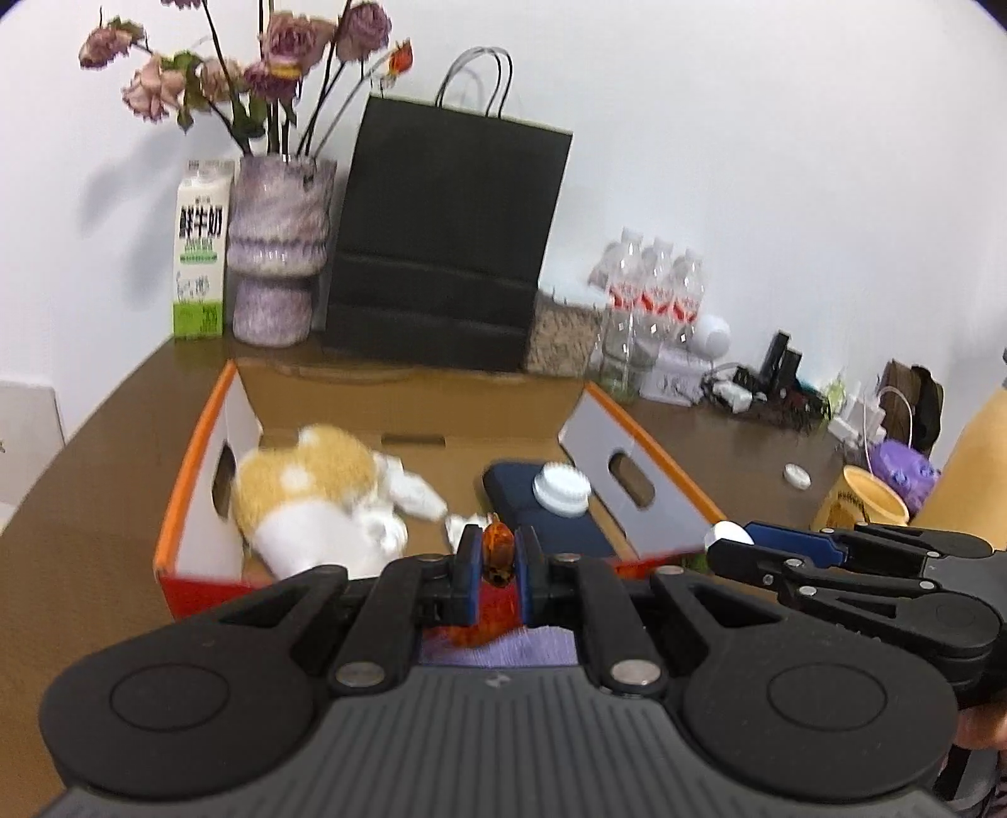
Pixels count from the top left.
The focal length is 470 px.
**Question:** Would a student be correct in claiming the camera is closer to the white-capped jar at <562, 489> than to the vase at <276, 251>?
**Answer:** yes

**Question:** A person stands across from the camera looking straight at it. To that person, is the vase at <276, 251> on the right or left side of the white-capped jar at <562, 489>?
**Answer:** right

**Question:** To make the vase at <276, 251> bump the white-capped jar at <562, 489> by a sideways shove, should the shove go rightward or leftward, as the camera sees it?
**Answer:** rightward

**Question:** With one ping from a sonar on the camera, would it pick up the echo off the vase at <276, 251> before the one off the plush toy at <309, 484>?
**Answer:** no

